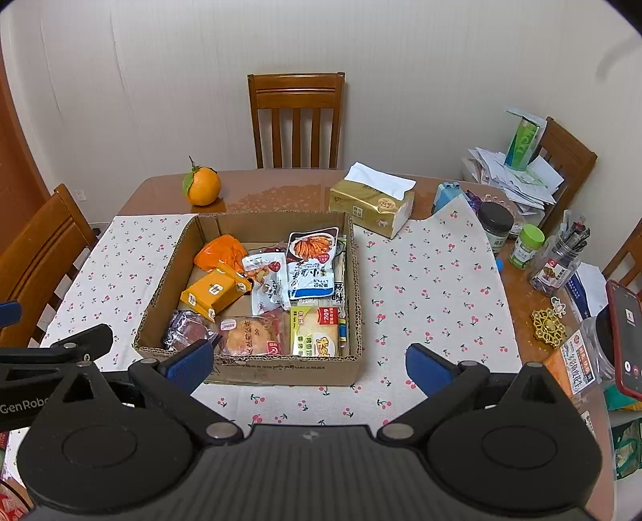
Can you see the snacks?

Yes.

Estimate the camera's range to the box seen at (281, 371). Use millimeters. A rough figure will do. Digits only.

306

